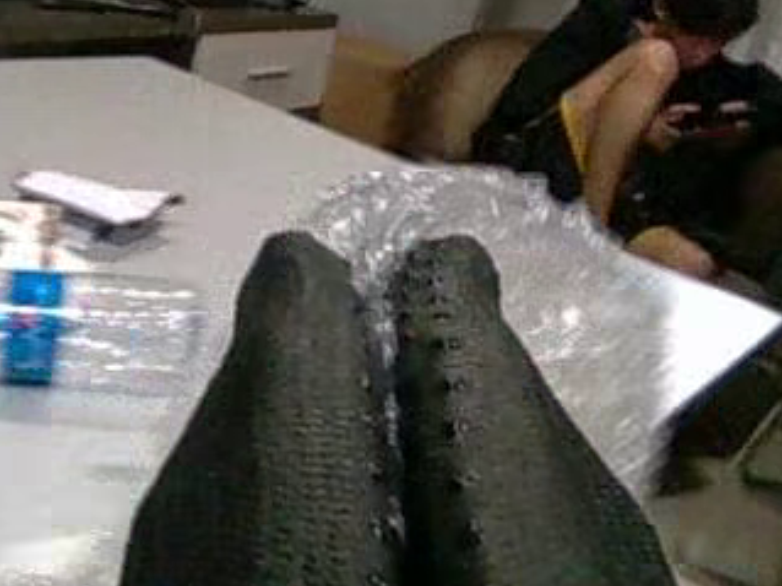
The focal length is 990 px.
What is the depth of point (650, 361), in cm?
12.1
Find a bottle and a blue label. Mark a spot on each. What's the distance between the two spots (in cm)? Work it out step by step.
Bottle: pixel (109, 332), depth ≈ 44.1 cm
Blue label: pixel (33, 322), depth ≈ 42.2 cm
Gap in the image plane ≈ 3.0 cm
Depth gap = 44.1 − 42.2 = 1.9 cm
Distance = √(gap in the image plane² + depth gap²) = √(3.0² + 1.9²) = 3.6 cm
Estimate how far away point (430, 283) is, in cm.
8.8
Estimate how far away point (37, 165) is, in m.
0.71
